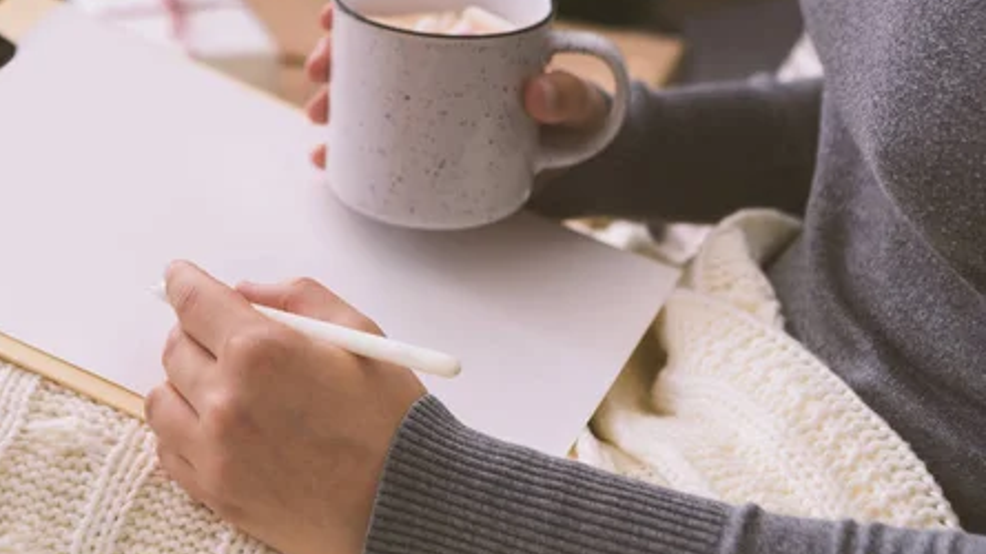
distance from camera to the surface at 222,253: 0.74 metres.
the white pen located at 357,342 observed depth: 0.64 metres.
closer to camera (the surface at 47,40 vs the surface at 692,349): The surface at 692,349.
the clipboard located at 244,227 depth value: 0.76 metres.
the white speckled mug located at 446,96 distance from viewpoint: 0.71 metres.
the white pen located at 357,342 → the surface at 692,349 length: 0.15 metres.
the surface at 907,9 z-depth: 0.66 metres.
